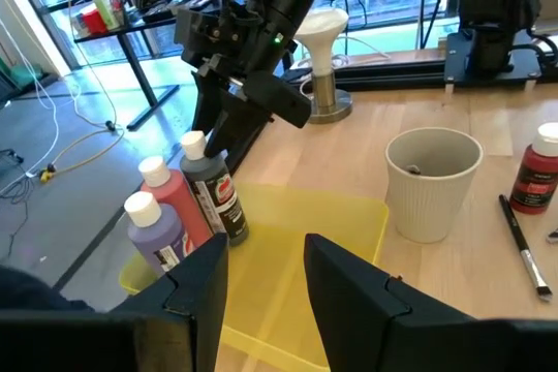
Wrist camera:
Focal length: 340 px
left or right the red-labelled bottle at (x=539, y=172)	right
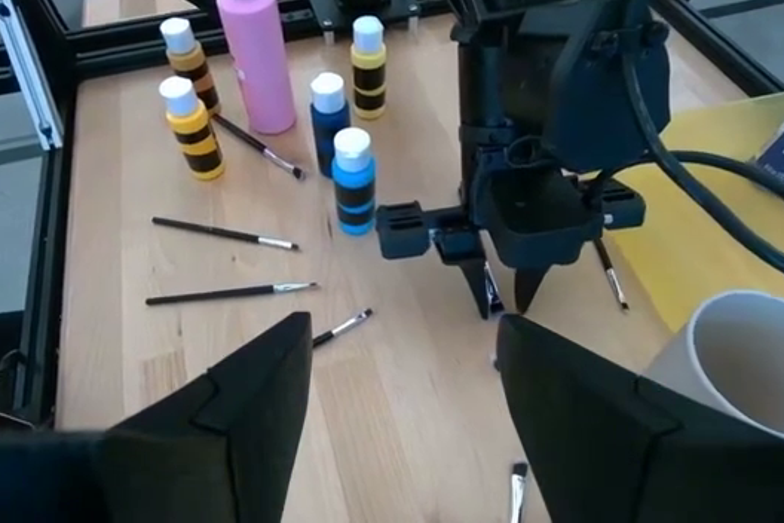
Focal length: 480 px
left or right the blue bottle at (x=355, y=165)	left
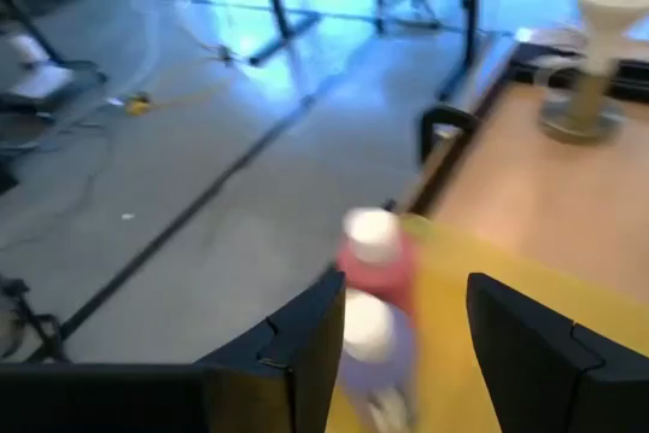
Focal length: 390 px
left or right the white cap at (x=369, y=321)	left
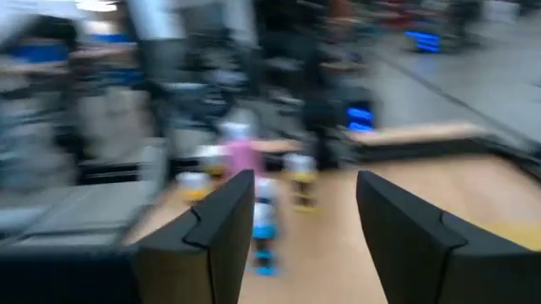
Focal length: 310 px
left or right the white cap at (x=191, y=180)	left
